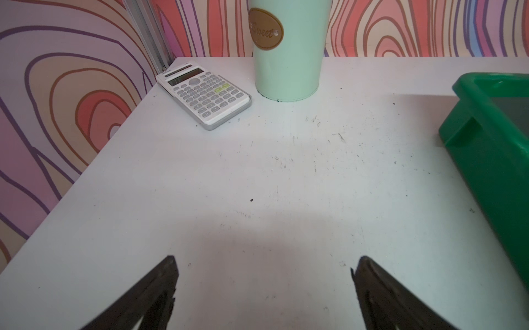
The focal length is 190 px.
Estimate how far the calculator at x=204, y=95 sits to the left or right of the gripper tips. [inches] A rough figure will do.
Left by 4 in
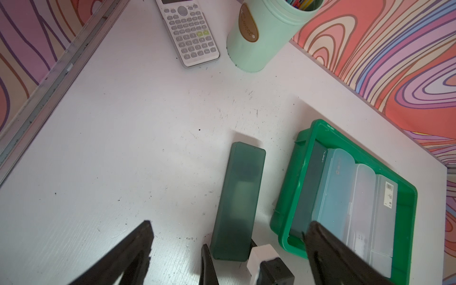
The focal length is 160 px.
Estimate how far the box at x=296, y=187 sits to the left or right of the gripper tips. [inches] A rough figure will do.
Right by 5 in
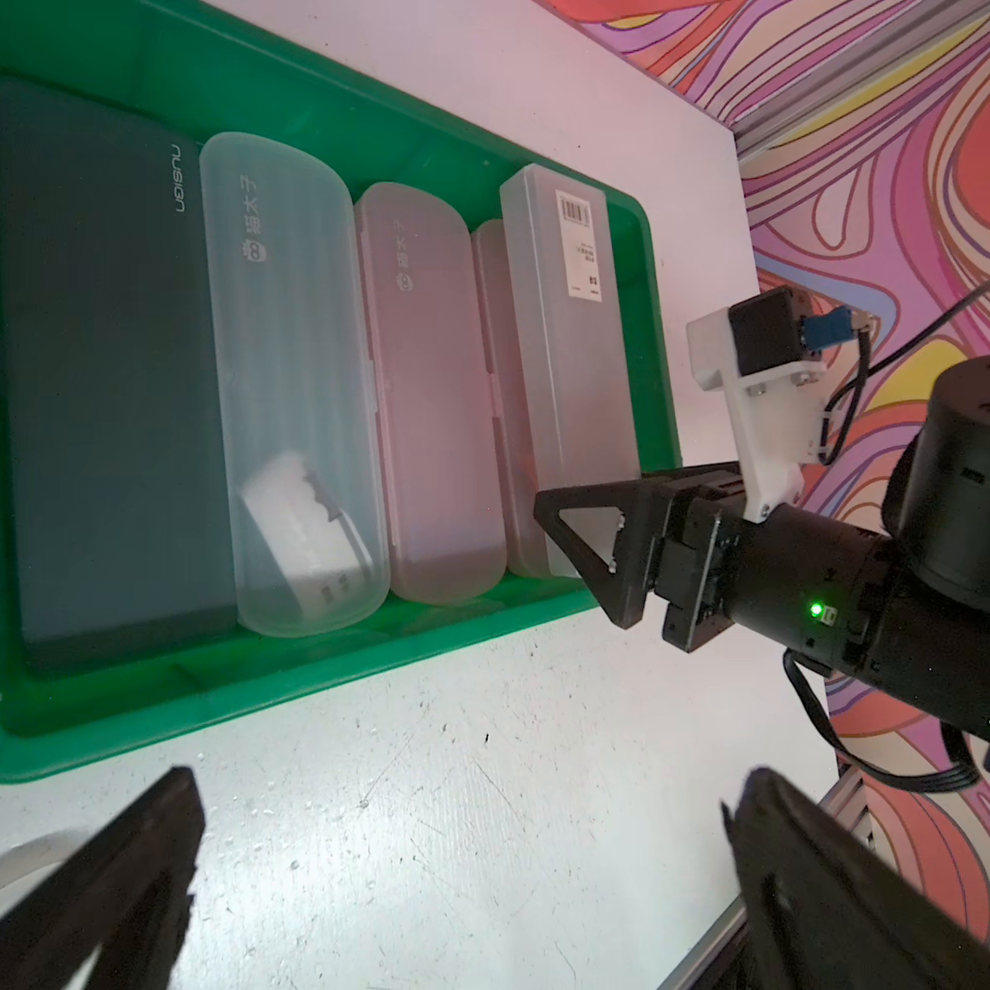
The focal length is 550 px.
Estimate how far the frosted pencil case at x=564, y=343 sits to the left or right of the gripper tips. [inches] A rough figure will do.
Right by 2 in
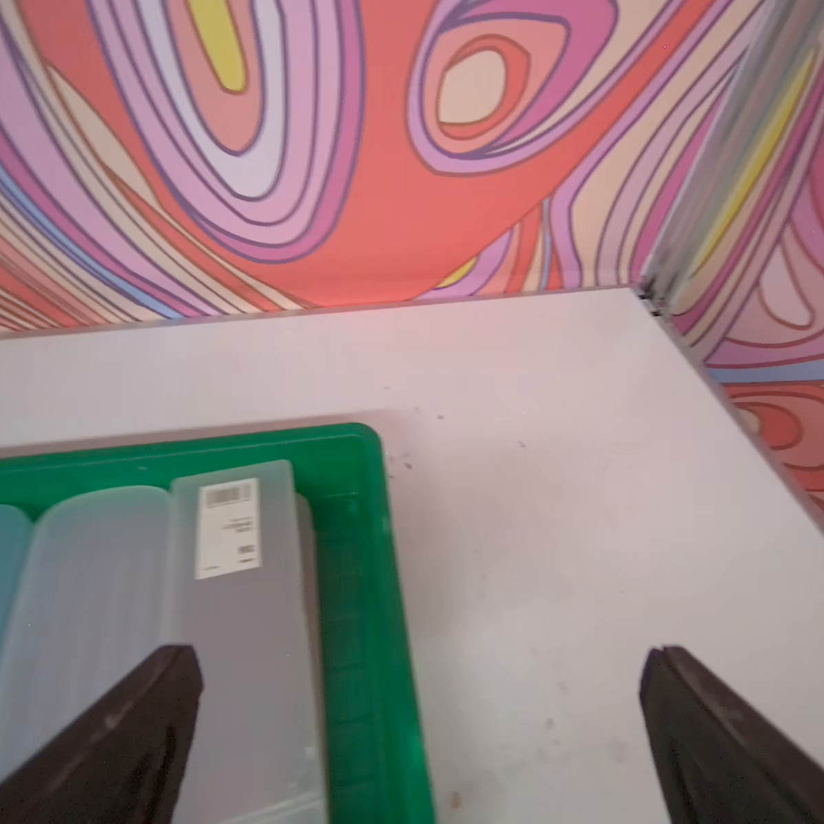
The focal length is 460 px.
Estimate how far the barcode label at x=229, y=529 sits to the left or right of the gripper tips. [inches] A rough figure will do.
Left by 5 in
